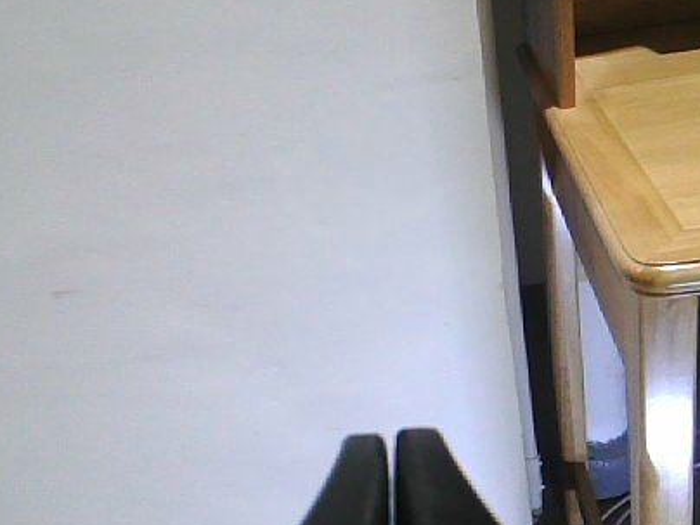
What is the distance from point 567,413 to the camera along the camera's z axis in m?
1.222

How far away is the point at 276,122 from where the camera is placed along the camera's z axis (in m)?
0.796

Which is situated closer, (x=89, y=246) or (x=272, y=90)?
(x=272, y=90)

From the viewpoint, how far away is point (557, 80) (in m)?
0.782

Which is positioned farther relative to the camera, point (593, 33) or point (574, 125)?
point (593, 33)

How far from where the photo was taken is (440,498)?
9.6 centimetres

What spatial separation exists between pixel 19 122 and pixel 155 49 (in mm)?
149

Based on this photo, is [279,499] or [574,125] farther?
[279,499]

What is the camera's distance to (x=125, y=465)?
1.013m

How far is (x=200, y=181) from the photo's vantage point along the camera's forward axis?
82.9cm

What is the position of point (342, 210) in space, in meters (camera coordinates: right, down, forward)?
(-0.008, -0.051, 0.839)

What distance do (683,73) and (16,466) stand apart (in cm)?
84.4

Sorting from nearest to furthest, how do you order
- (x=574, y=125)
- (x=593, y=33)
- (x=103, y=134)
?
(x=574, y=125) < (x=103, y=134) < (x=593, y=33)

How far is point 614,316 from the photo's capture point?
2.039 feet

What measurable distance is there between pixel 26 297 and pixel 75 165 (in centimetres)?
16.6

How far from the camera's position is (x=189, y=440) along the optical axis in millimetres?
990

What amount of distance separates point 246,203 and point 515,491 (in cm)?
47.7

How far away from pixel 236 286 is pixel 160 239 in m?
0.089

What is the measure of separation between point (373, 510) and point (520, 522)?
1011 mm

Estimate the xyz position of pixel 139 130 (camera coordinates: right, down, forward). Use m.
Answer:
(-0.194, -0.121, 0.807)

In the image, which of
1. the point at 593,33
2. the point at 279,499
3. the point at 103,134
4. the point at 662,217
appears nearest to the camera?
the point at 662,217

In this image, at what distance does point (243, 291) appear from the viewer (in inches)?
35.03

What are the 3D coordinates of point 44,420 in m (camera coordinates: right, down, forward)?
(-0.343, 0.178, 0.984)
